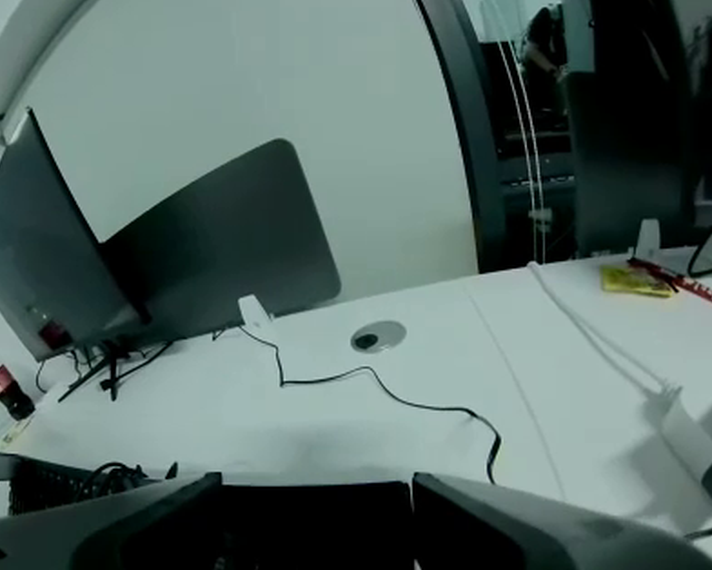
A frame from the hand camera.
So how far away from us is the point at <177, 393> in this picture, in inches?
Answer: 12.7 in.
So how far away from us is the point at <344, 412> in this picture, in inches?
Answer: 8.9 in.
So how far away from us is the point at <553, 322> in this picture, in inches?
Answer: 10.7 in.
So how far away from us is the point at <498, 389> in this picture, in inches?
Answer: 8.3 in.
